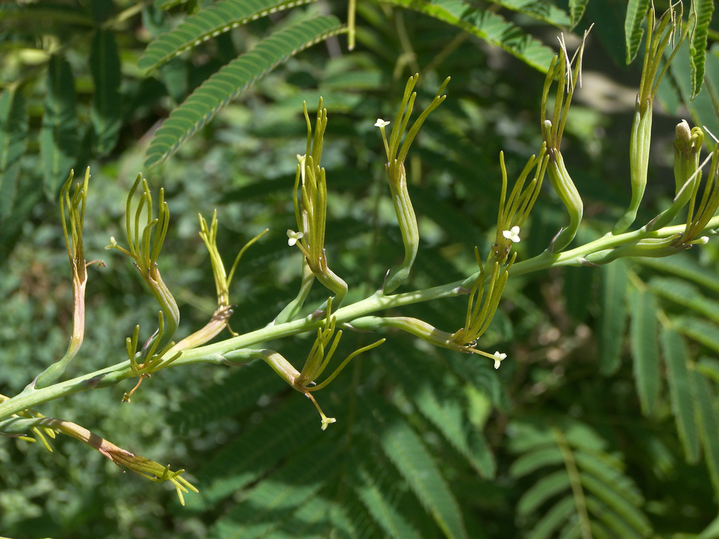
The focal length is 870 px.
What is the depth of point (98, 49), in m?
0.275
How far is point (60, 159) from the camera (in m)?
0.255
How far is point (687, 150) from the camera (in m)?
0.167
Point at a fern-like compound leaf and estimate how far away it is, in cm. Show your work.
Location: (235, 83)
Opposite edges: (144, 161), (330, 15)
Apparent size = sqrt((330 - 144)^2 + (161 - 15)^2) = 236 px
Physical size: about 6.0 cm
Depth = focal length * physical size / apparent size = 870 * 6.0 / 236 = 22.1 cm
